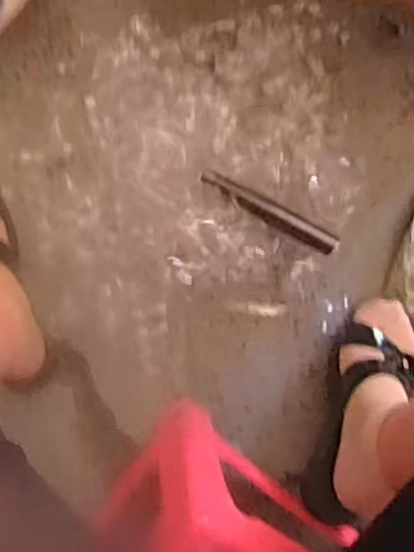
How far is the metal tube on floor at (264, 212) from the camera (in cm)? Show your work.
Edge pixels: (201, 173), (335, 248)
Actual size ≈ 15.3 cm
Size in pixels = √((335 - 201)² + (248 - 173)²) = 154 px
Focal length ≈ 690 px
Distance = focal length · actual size / size in pixels = 690 · 15.3 / 154 = 68.6 cm
